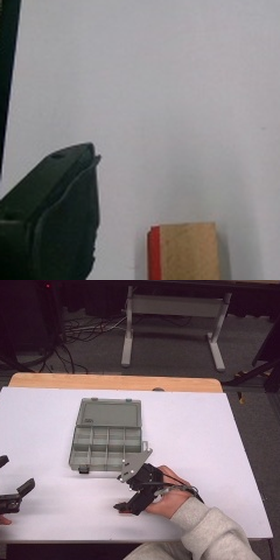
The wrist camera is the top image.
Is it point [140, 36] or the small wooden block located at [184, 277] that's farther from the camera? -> Point [140, 36]
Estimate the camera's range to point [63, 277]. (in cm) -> Around 8.0 centimetres
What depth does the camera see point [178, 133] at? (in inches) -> Around 6.6 inches
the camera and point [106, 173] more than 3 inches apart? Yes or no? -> Yes
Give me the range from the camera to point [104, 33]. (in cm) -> Around 19.6 centimetres
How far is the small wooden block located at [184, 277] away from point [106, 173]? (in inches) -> Around 2.2 inches
